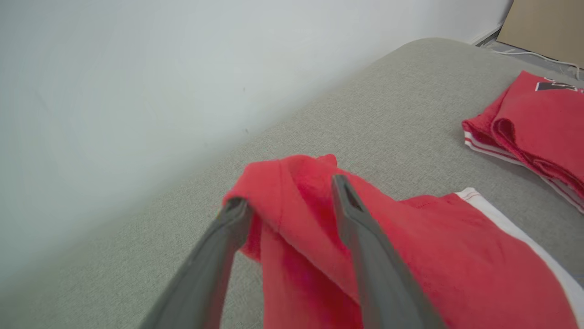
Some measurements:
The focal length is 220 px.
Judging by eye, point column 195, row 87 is 15 inches from the camera.
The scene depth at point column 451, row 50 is 17 inches.
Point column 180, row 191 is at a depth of 12 inches.
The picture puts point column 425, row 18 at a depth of 25 inches.
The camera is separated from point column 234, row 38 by 15 inches.
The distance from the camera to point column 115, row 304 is 8 inches.
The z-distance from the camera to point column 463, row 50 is 17 inches.
